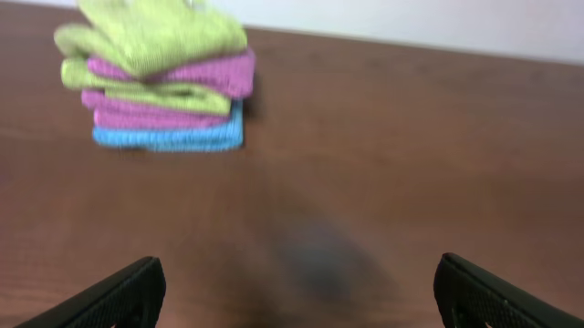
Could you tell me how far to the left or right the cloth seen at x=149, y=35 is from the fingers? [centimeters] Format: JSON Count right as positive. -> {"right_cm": -13.8}
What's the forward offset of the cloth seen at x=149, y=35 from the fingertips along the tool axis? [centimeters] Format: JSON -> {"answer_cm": 23.3}
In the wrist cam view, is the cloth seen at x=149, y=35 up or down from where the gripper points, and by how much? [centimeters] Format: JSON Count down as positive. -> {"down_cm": -5.9}
